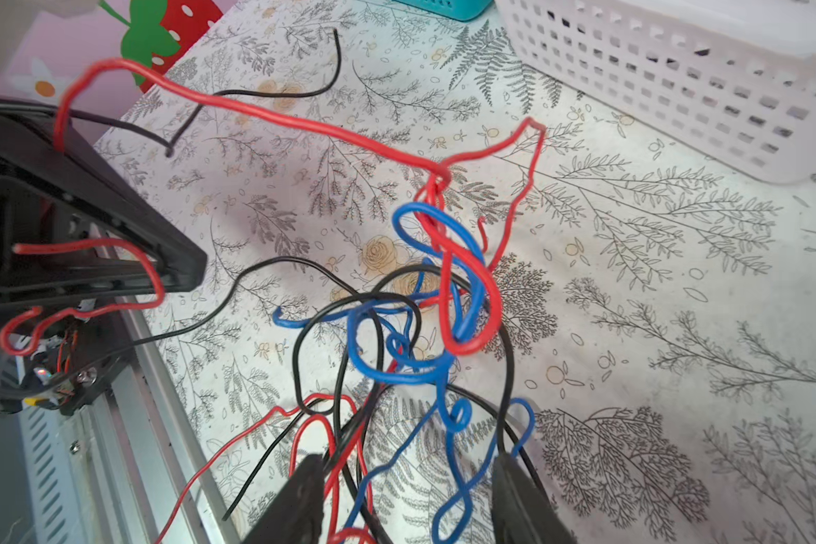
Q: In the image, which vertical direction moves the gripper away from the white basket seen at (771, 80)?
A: Down
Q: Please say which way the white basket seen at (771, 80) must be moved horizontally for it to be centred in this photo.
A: Left
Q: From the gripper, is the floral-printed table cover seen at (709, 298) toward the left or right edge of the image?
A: Right
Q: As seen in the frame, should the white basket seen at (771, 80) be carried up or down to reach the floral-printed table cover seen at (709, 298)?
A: Down
